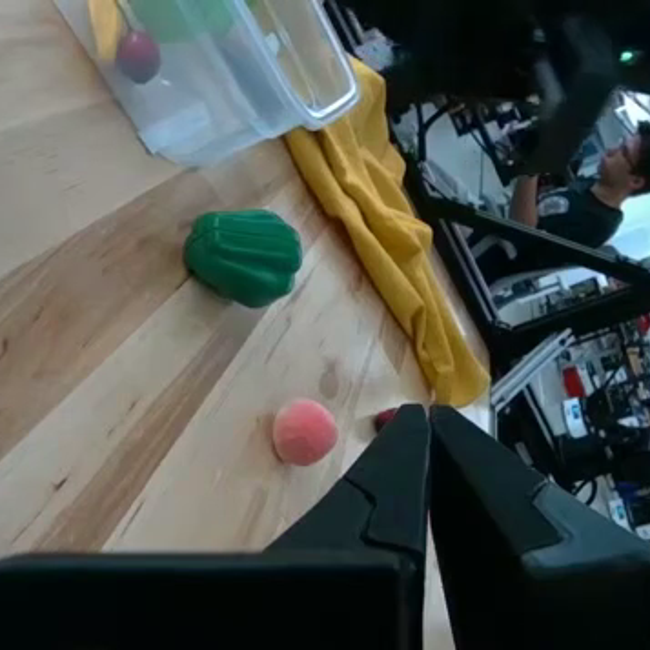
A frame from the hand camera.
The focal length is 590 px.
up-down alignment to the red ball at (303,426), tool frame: down by 0.092 m
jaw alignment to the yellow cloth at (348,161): left by 0.041 m, then up by 0.022 m
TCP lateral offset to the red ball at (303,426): left by 0.052 m
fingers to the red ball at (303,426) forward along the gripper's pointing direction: 0.170 m
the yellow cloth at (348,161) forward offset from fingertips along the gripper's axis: 0.427 m
